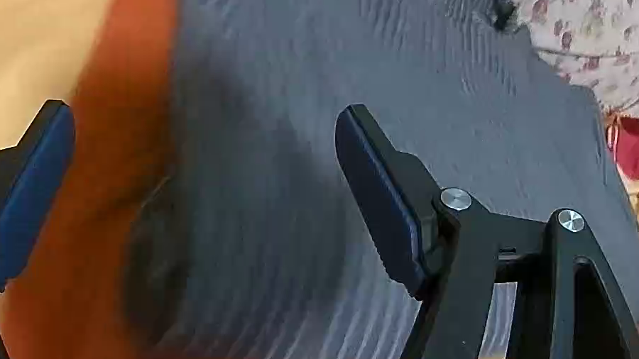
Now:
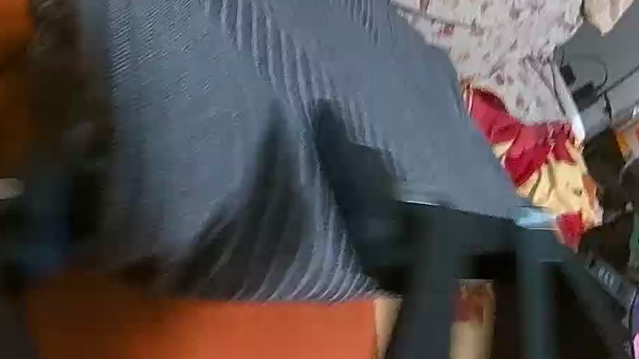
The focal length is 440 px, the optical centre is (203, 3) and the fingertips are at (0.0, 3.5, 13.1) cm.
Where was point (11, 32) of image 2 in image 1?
[162, 154]
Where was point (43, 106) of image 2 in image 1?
[174, 209]
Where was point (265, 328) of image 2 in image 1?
out of view
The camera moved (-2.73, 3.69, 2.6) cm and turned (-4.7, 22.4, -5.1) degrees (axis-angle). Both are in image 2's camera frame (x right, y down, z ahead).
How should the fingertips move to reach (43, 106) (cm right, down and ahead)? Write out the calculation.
Same point in image 1: (174, 209)
Lens distortion: too large to triangulate
Depth by eye: about 12.4 cm
Right of the camera: about -4.8 cm
Down from the camera: about 3.1 cm
From the fingertips = (right, down, depth) - fingertips = (-4.8, 3.1, 12.4) - (0.0, 3.5, 13.1) = (-4.8, -0.4, -0.7) cm
Would closing now pinch that exact spot? maybe
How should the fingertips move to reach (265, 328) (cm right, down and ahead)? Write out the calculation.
Same point in image 1: out of view, so can't triangulate
Depth by eye: about 12.4 cm
Right of the camera: about 2.2 cm
Down from the camera: about 11.6 cm
From the fingertips = (right, down, depth) - fingertips = (2.2, 11.6, 12.4) - (0.0, 3.5, 13.1) = (2.2, 8.1, -0.7) cm
Would closing now pinch that exact spot? no
